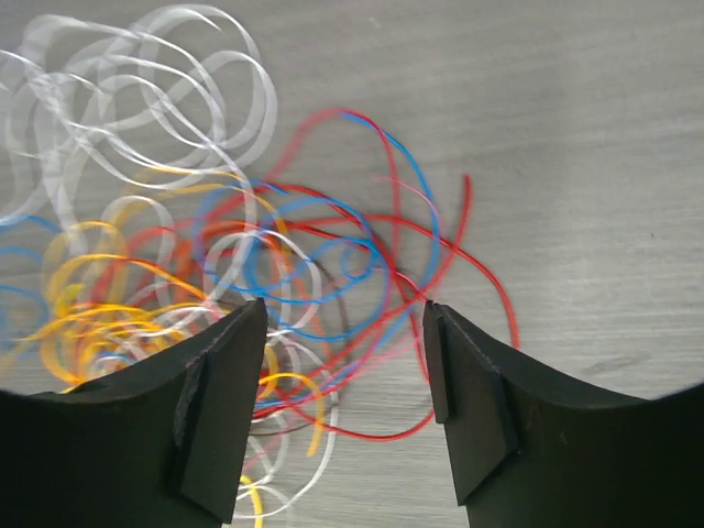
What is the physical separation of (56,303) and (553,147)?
384 mm

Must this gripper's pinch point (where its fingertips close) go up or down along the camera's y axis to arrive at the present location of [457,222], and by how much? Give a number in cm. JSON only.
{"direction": "up", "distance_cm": 4.3}

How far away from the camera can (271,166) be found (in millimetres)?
292

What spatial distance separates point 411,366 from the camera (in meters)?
0.286

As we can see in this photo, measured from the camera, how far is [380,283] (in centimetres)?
28.4

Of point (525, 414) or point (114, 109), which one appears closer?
point (525, 414)

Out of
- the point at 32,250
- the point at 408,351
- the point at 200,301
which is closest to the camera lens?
the point at 408,351

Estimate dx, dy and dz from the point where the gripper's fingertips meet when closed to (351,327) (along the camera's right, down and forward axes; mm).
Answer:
(1, 25, 142)

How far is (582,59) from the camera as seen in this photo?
24.4cm

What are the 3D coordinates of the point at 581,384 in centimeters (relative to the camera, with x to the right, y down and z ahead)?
(4.3, 2.3, 8.1)

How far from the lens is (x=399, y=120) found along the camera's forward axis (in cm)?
27.0

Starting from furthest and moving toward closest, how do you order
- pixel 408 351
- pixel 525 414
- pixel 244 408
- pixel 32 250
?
pixel 32 250, pixel 408 351, pixel 244 408, pixel 525 414

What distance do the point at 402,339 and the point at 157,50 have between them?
26.4 cm

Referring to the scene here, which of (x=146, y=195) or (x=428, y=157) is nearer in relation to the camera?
(x=428, y=157)

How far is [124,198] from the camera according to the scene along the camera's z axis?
1.052ft

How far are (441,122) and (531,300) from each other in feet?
0.404

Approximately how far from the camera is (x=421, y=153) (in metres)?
0.270

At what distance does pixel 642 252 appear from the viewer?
0.814ft

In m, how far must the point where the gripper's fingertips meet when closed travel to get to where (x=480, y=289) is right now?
0.147

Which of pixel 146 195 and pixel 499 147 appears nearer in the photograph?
pixel 499 147

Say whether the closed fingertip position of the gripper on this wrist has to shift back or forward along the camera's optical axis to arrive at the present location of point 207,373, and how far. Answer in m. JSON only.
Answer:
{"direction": "back", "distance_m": 0.058}

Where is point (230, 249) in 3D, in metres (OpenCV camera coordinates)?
(-0.087, -0.010, 0.304)

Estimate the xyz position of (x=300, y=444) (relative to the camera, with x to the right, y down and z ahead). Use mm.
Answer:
(-38, 131, 310)

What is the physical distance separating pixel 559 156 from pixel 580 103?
1.23 inches

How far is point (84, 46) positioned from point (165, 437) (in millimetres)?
350

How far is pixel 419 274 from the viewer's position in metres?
0.278

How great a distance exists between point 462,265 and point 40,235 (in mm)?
329
